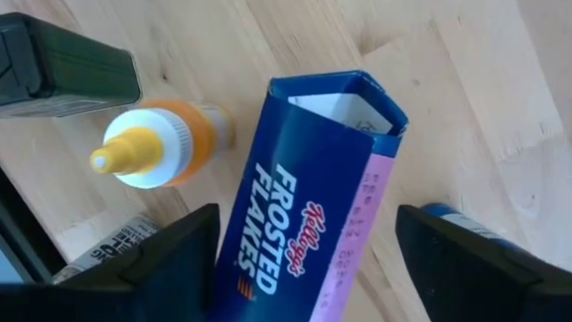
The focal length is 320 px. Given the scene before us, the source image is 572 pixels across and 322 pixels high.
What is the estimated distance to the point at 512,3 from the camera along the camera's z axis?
7.53 inches

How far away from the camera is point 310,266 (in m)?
0.08

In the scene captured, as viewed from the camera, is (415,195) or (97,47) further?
(415,195)

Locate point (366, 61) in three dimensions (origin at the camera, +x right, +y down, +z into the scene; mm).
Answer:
(49, -60, 196)

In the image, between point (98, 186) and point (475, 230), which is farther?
point (98, 186)

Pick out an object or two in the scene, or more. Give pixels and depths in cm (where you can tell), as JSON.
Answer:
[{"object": "blue-capped bottle", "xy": [453, 221]}, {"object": "orange bottle", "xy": [154, 150], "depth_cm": 10.3}, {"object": "dark green tin", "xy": [46, 68], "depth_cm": 11.8}]

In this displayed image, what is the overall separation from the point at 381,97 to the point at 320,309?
0.177 feet

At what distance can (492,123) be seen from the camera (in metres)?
0.20

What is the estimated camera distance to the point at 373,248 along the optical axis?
21.5cm

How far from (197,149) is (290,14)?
0.370ft

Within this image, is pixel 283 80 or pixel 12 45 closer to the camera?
pixel 283 80

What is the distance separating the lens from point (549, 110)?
0.661 feet

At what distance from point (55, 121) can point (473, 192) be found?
271 mm

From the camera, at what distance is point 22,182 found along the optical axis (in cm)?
20.6

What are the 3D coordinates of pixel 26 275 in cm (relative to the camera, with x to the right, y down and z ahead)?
(-17.5, 7.7, 21.2)

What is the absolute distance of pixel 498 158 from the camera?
0.21m

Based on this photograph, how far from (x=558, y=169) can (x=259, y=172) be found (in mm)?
223

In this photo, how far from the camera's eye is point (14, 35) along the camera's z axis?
11.3cm
